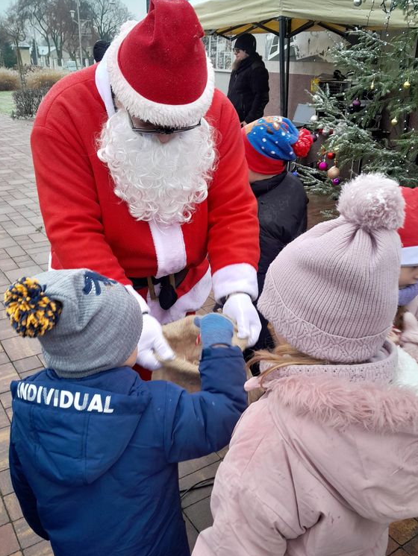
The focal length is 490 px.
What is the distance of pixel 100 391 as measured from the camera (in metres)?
1.19

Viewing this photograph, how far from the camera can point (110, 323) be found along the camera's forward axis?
1.18 meters

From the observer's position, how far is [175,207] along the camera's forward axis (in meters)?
1.74

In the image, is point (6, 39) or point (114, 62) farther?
point (6, 39)

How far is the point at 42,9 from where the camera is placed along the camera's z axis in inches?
1750

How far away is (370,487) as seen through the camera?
1.00 meters

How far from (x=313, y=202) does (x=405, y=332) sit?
18.8ft

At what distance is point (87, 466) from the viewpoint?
117cm

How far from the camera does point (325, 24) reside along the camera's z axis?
7.21 m

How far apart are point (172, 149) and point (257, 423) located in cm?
102

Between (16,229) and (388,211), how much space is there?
17.8 ft

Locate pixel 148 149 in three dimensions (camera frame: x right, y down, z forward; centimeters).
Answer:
(-21, -45, 168)

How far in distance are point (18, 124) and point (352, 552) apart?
15.9 meters

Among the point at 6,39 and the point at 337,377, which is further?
the point at 6,39

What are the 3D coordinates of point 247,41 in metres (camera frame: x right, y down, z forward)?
(0.54, -3.33, 6.75)

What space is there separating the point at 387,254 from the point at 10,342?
10.1 feet

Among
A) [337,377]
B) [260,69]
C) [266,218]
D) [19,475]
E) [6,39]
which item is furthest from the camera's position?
[6,39]

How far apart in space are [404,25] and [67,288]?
234 inches

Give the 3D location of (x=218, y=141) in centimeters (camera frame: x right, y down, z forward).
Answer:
(4, -53, 188)

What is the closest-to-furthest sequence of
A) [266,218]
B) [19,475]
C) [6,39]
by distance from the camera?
[19,475]
[266,218]
[6,39]

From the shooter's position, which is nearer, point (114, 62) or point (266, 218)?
point (114, 62)

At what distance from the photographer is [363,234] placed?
3.36 ft

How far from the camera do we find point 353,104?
15.5ft
